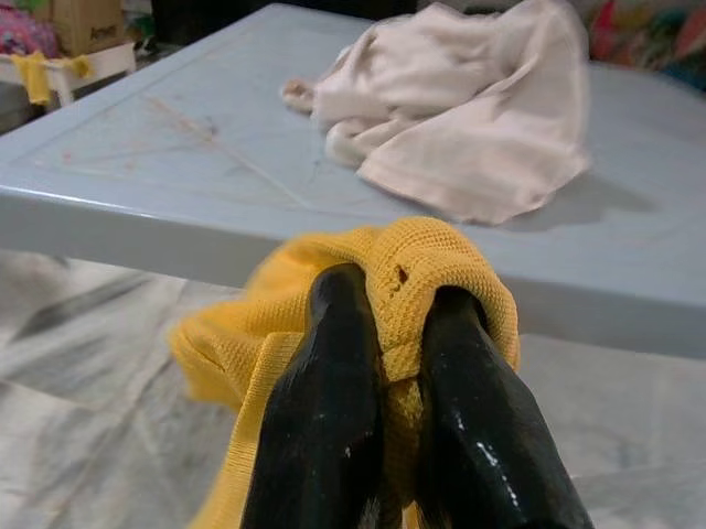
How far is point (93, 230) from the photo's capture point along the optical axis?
0.254 meters

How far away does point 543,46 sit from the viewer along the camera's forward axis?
30.4 centimetres

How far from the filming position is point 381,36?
1.113 feet

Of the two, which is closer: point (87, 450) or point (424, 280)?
point (424, 280)

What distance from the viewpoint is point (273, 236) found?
0.810 feet

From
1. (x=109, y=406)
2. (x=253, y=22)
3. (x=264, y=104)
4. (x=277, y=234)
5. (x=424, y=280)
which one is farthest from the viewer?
(x=109, y=406)

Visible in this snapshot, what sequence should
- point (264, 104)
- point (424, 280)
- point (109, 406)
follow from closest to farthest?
point (424, 280), point (264, 104), point (109, 406)

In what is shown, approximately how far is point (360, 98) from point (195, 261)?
0.168 metres

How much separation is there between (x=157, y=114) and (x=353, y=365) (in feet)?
1.226

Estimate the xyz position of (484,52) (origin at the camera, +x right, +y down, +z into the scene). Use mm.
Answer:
(90, -146, 308)

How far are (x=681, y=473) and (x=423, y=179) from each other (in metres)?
1.095

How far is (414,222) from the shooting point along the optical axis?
86 millimetres

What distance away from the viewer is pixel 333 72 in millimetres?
363

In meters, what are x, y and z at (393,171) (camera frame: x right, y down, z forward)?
(0.026, -0.061, 0.299)

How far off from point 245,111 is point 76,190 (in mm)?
174

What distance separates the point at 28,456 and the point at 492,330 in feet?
3.554

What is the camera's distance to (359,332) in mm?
64

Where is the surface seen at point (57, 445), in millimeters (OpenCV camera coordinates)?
(-580, 357, 886)

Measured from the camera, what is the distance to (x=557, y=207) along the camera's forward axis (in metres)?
0.310

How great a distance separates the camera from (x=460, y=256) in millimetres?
77

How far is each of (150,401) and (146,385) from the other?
0.149ft

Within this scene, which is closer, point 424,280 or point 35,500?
point 424,280

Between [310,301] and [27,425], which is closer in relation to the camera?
[310,301]
